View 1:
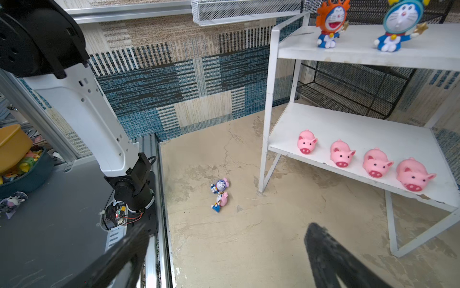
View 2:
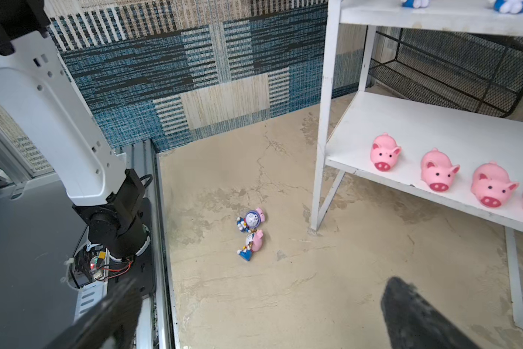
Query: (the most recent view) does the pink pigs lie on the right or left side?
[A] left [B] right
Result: [B]
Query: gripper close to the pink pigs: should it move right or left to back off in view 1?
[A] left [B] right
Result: [A]
